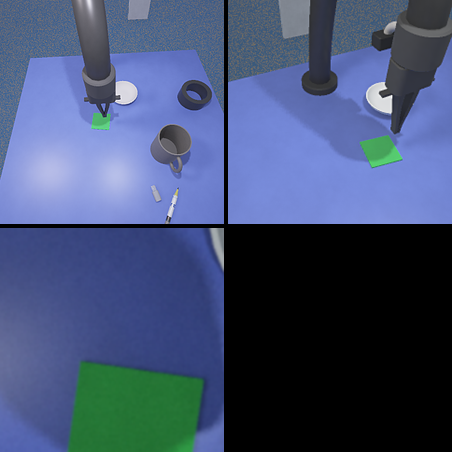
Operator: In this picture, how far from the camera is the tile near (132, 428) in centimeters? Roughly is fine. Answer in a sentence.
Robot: I'd estimate 20 centimeters.
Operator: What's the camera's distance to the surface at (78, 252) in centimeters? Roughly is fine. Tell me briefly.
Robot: Looks like 21 centimeters.
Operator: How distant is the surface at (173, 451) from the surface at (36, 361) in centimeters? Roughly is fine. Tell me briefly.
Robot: Roughly 9 centimeters.
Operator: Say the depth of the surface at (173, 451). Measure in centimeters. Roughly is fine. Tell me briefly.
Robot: Roughly 20 centimeters.
